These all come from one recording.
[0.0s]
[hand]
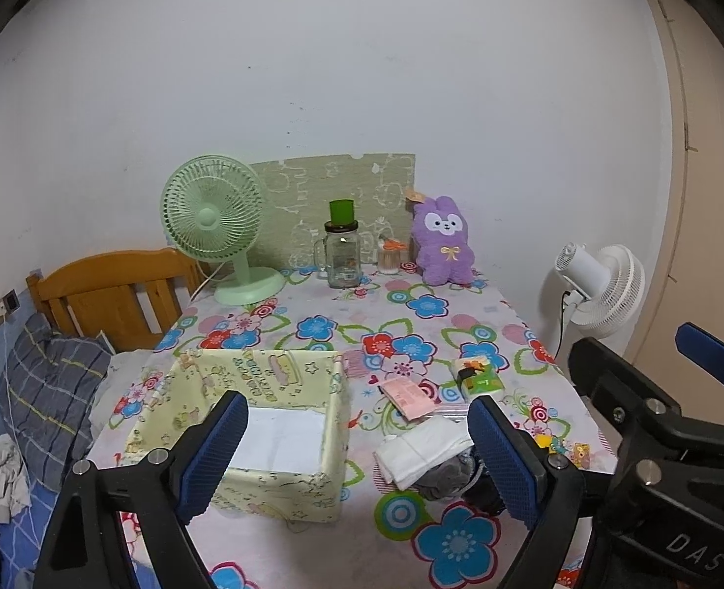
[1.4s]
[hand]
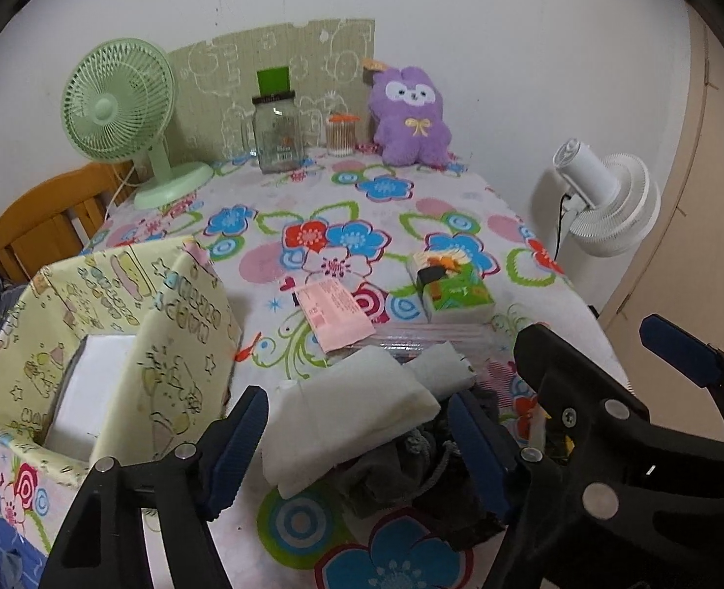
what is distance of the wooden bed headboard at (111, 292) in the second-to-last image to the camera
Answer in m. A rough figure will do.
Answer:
0.73
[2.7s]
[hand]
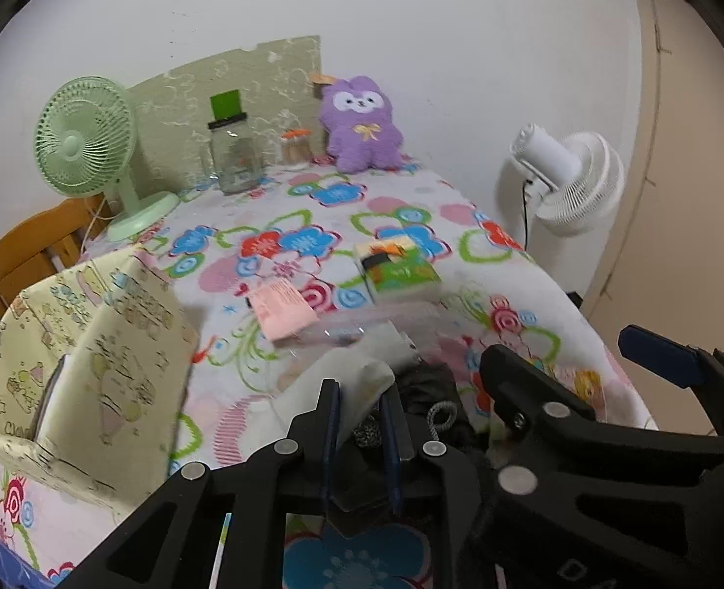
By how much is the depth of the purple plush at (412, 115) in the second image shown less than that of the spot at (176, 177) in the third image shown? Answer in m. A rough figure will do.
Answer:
0.11
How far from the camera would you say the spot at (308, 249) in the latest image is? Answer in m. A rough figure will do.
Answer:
0.32
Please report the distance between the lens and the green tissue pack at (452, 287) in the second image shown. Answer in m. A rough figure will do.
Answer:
0.23
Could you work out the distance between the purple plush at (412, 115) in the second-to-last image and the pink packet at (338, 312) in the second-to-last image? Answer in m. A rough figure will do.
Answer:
0.40
